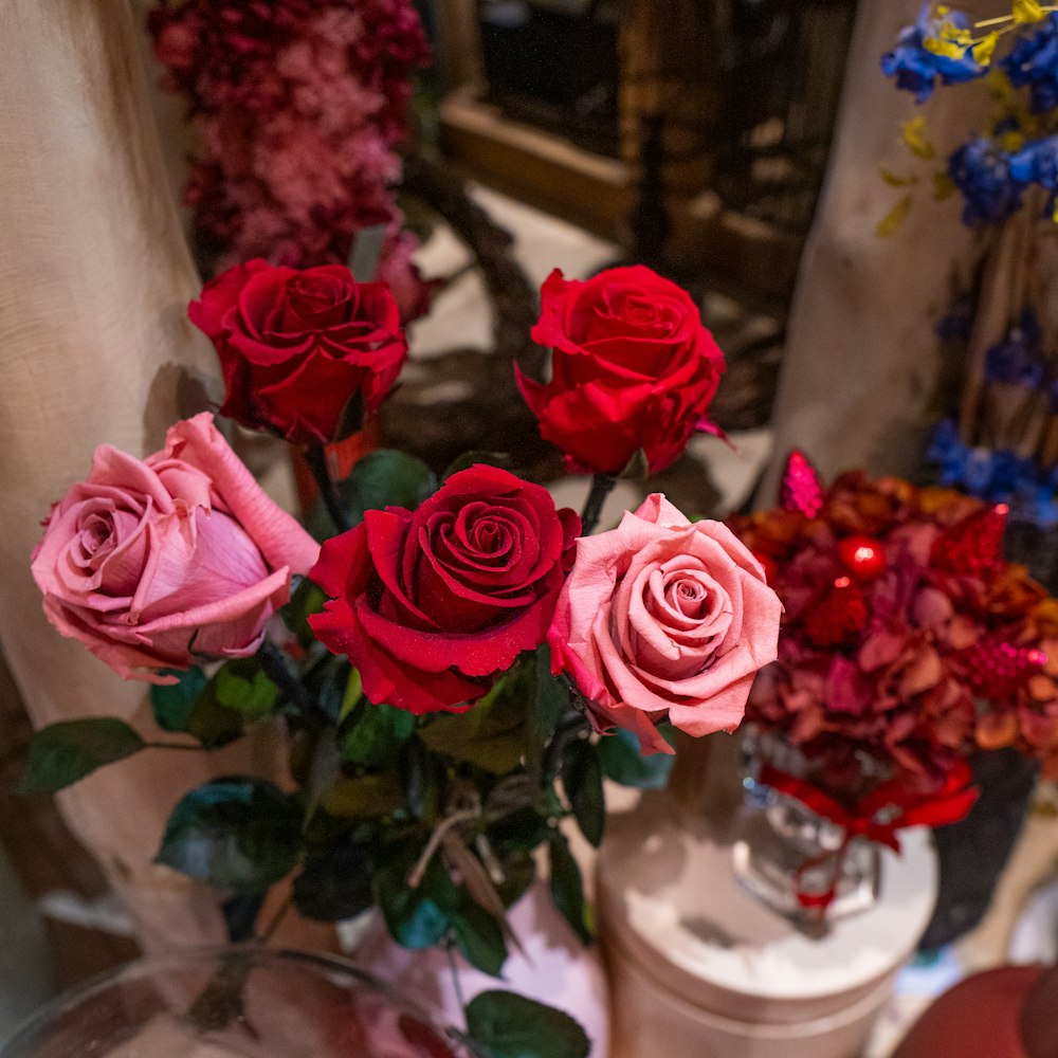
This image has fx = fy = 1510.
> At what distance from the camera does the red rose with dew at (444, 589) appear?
39.1 cm
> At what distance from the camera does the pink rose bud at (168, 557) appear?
40.5 cm
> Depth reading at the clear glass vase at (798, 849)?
63.8 cm
